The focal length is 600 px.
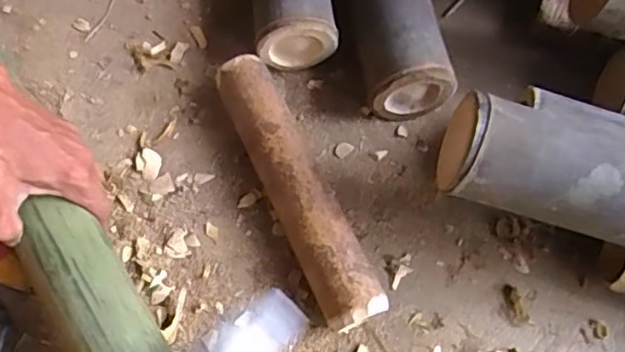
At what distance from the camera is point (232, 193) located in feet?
1.78

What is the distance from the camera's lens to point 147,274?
49.8cm

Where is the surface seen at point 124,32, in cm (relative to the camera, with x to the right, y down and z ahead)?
(-19.4, -14.7, 60.0)

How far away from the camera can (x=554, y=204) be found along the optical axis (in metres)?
0.44

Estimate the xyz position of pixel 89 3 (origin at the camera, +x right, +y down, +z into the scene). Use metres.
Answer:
(-0.236, -0.182, 0.616)

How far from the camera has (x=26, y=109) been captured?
0.41 m

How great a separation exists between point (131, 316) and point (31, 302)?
0.424ft

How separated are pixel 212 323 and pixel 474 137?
257 millimetres

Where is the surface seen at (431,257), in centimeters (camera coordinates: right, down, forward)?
(10.5, 7.3, 53.7)

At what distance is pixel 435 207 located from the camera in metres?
0.56

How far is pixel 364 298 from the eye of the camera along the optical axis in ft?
1.52

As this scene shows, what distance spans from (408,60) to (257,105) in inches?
5.44

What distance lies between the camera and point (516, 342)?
511 mm

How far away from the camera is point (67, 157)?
0.42 m

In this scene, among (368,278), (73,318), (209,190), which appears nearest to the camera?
(73,318)

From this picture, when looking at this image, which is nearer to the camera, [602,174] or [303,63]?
[602,174]

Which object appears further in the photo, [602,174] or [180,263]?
[180,263]

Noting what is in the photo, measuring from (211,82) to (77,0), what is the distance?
0.18m

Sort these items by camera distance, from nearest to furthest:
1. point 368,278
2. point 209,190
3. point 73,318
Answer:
point 73,318, point 368,278, point 209,190

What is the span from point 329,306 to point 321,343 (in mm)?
46

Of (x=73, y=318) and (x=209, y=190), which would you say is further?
(x=209, y=190)

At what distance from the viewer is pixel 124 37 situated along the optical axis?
1.961ft

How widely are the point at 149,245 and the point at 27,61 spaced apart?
23.2cm
